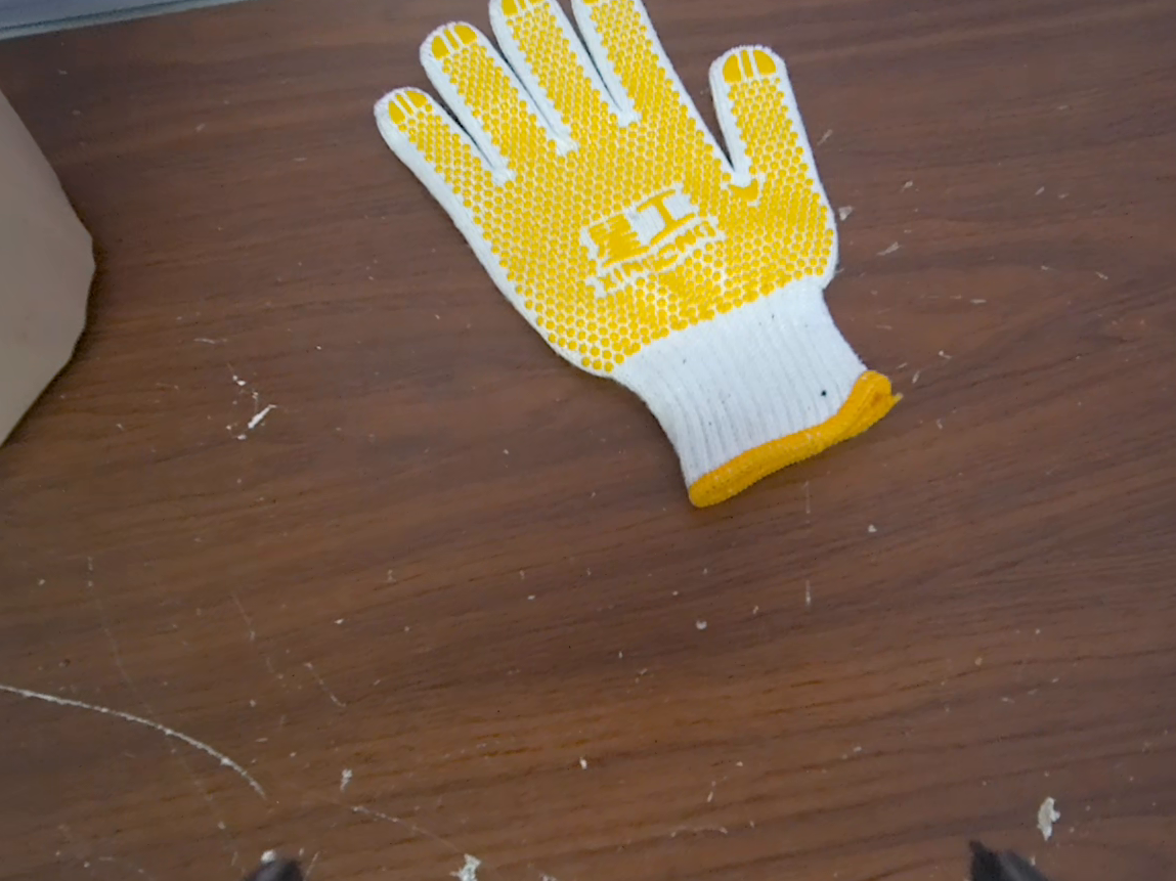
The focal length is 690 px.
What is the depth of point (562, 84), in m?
0.274
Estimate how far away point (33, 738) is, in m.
0.204
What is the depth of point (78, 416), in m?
0.236
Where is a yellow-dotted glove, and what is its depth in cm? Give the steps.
Pixel: (657, 246)
Edges: (531, 322), (798, 115)
Apparent size = sqrt((798 - 531)^2 + (322 - 115)^2) = 338 px
True size ≈ 13.3 cm
Distance = focal length * true size / apparent size = 690 * 13.3 / 338 = 27.2 cm
